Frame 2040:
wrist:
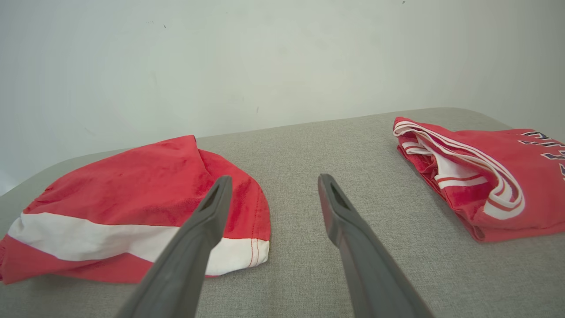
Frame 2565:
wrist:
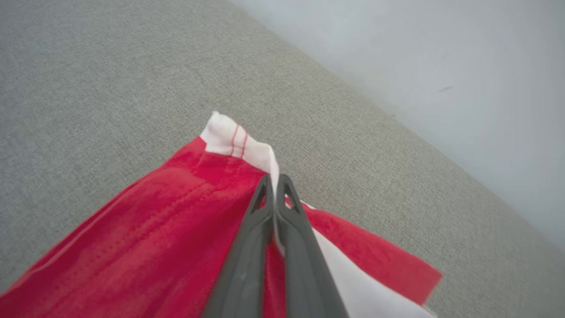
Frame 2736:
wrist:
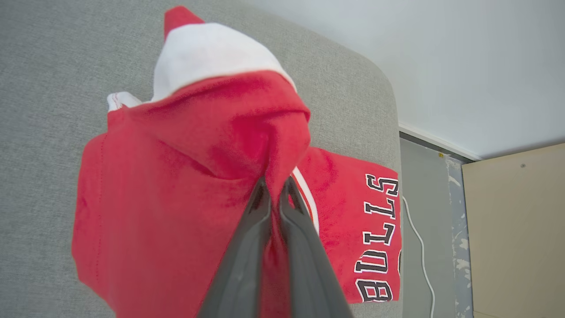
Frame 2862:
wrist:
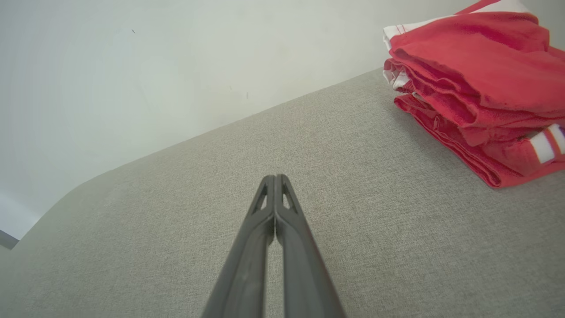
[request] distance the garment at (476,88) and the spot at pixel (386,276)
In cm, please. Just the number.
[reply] 13.7
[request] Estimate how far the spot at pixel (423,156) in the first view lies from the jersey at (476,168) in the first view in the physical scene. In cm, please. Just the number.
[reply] 5.7
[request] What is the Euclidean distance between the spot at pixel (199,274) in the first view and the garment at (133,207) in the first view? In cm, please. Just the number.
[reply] 18.0
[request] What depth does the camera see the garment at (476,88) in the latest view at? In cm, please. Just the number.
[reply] 13.4
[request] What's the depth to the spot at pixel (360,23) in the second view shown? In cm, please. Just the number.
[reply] 35.1
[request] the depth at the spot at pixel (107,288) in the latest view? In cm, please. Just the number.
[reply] 22.7
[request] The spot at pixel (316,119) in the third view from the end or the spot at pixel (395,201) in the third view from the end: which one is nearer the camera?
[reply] spot at pixel (395,201) in the third view from the end
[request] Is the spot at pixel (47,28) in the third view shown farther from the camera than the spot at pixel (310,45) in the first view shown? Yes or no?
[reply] No
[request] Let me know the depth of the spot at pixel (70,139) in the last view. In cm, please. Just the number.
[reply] 67.0
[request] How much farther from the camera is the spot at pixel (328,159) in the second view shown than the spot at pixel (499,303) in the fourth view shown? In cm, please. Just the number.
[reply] 7.1
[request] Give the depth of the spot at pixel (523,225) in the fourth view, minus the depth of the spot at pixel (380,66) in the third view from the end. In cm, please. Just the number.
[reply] -23.3
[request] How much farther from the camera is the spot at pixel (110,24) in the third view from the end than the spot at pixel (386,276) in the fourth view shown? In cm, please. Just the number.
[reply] 7.0
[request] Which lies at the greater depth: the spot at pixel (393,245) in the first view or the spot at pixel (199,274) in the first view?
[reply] spot at pixel (393,245) in the first view
